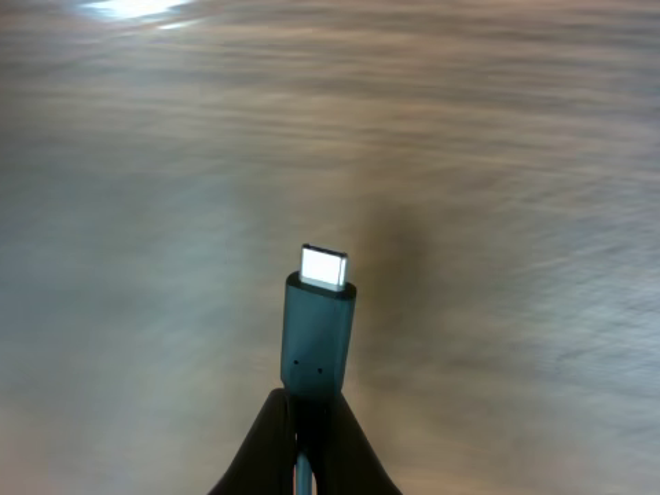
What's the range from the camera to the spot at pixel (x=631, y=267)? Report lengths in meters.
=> 0.090 m
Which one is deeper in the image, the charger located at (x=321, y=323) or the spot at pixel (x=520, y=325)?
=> The spot at pixel (x=520, y=325)
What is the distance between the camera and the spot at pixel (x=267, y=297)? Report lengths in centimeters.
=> 10.5 cm
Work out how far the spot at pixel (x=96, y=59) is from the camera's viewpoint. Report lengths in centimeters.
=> 8.0 cm
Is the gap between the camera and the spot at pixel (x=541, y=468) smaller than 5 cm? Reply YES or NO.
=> NO
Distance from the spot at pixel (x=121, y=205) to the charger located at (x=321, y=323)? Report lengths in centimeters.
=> 5.2 cm
